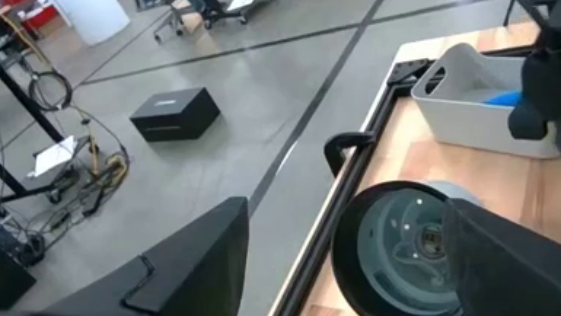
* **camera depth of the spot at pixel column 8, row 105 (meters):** 3.97
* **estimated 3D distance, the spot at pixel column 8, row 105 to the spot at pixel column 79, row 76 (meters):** 1.07
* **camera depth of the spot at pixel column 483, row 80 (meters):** 0.67
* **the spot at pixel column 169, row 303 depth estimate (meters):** 0.06
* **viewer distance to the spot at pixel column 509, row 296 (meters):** 0.08
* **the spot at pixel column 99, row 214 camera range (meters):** 2.75
